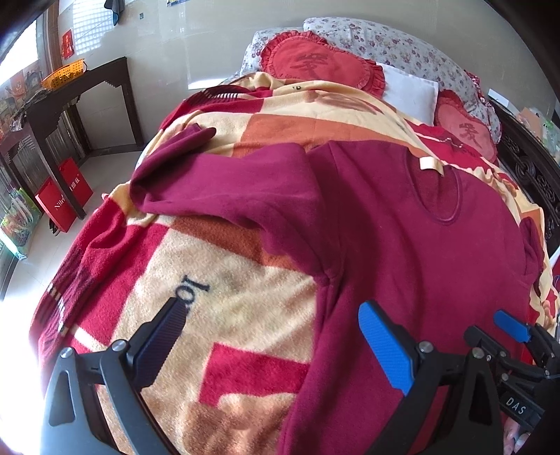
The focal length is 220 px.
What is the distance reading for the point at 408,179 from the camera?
0.726ft

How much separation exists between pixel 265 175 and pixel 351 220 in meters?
0.09

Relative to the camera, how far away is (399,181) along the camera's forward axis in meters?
0.22

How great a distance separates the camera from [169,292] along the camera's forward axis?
0.518 feet

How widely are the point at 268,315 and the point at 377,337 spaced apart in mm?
95

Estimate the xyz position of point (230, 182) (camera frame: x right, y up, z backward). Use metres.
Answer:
(-0.037, 0.052, -0.189)

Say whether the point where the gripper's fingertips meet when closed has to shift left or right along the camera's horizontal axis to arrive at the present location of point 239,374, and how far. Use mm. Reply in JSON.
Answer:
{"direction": "left", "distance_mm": 23}

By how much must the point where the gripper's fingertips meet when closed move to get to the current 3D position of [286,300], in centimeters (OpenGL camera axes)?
(1.3, -1.5, -4.0)

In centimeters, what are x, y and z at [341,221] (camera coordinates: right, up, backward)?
(6.6, 1.7, -19.0)

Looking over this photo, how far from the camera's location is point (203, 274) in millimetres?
172

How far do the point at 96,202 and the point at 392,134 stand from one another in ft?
5.05

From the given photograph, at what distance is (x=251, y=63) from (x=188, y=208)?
842 millimetres

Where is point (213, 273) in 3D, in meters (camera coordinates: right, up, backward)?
(-0.048, -0.029, -0.175)

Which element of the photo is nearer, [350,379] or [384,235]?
[350,379]

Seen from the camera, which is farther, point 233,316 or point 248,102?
point 248,102

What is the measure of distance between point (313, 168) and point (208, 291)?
16.4 cm

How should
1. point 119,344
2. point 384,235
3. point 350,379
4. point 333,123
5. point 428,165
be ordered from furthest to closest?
point 333,123 > point 428,165 > point 384,235 > point 350,379 > point 119,344

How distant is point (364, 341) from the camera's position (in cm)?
14.4

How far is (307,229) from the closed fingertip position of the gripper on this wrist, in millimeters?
49

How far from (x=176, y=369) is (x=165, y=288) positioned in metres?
0.07

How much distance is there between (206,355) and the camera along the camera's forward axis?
0.14 m

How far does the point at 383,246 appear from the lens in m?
0.18

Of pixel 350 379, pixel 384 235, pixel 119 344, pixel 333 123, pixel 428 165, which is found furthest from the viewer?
pixel 333 123

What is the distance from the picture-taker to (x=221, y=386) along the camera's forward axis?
0.422 ft

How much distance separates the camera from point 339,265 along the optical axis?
0.511 ft

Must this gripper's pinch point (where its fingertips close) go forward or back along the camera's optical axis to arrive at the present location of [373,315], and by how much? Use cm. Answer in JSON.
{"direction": "back", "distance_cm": 3.8}
